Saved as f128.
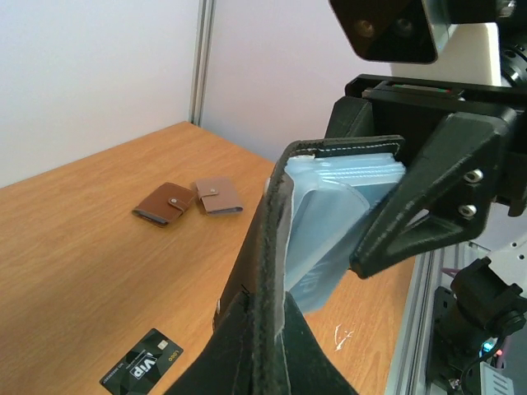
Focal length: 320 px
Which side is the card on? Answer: left
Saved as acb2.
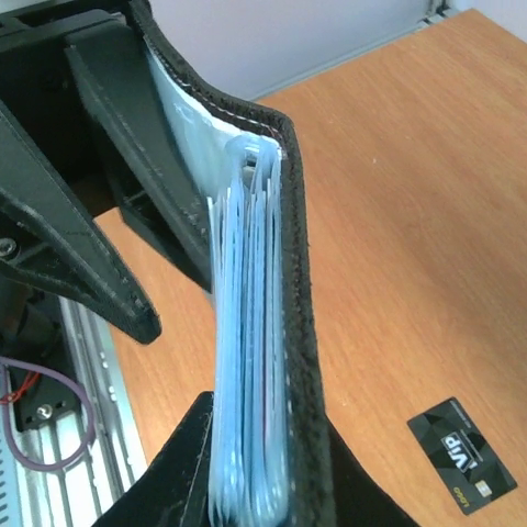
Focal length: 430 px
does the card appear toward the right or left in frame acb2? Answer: right
